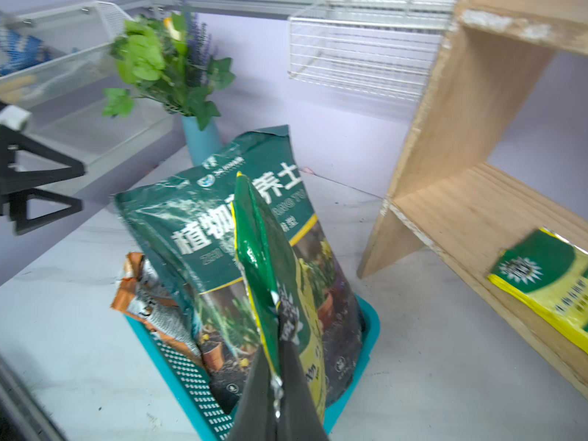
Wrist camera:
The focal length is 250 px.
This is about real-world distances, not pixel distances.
| distance from point (260, 183) to point (64, 317) | 50.1 centimetres. |
| point (32, 318) depth value | 46.0 centimetres. |
| point (13, 68) camera depth | 38.5 centimetres. |
| point (67, 305) compared to point (260, 183), nearer | Point (260, 183). |
